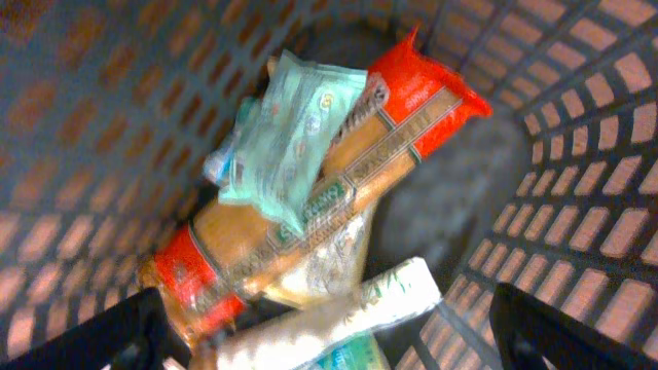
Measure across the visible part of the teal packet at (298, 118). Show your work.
Actual size: about 11.5 cm
Edge pixels: (261, 211), (321, 65)
Size in pixels = sqrt((321 - 261)^2 + (211 - 65)^2) = 158 px
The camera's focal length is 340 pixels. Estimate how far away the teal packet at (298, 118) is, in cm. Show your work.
Distance = focal length * actual size / size in pixels = 340 * 11.5 / 158 = 24.7 cm
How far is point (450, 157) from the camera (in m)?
0.305
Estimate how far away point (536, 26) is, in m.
0.208
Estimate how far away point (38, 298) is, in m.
0.209
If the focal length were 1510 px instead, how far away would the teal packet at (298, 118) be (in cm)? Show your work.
Distance = focal length * actual size / size in pixels = 1510 * 11.5 / 158 = 109.9 cm
